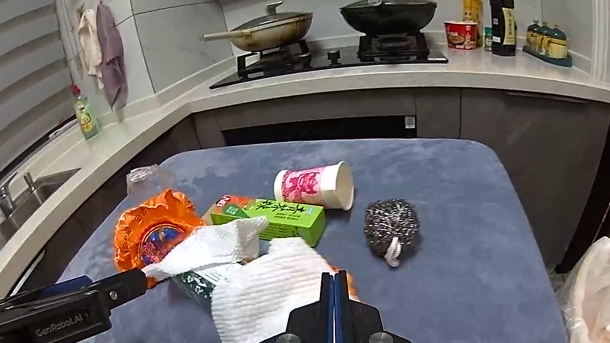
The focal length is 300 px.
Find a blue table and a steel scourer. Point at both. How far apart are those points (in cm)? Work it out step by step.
Blue table: at (468, 294), depth ≈ 25.2 cm
Steel scourer: at (391, 224), depth ≈ 27.9 cm
Gap across the image ≈ 9.7 cm
Depth gap = 27.9 − 25.2 = 2.7 cm
Total distance = √(gap across the image² + depth gap²) = √(9.7² + 2.7²) = 10.1 cm
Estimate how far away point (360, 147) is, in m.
0.51
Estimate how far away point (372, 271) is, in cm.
29.2
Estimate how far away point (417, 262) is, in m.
0.29
